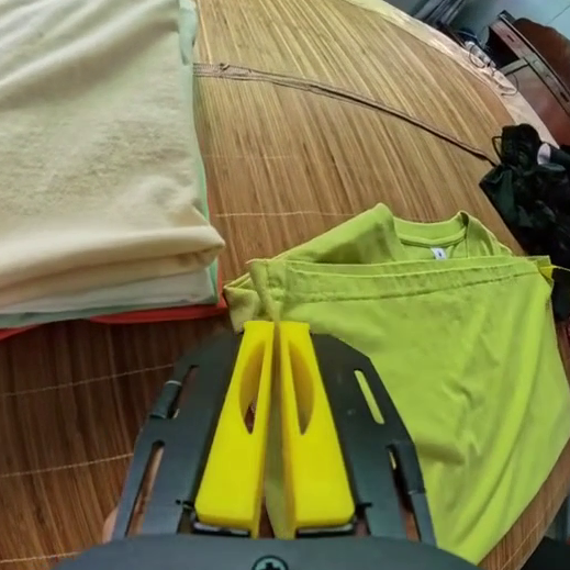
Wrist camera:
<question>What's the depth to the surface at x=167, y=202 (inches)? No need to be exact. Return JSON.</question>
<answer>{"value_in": 7}</answer>
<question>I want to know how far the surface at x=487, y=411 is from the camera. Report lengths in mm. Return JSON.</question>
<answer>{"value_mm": 330}</answer>
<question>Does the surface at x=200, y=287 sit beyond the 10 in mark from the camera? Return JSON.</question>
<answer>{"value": false}</answer>
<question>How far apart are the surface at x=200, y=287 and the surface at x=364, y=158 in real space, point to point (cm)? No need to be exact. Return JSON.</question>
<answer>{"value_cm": 30}</answer>
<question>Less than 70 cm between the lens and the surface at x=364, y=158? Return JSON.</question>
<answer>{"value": true}</answer>
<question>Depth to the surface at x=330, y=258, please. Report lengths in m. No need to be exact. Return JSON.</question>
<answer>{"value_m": 0.28}</answer>
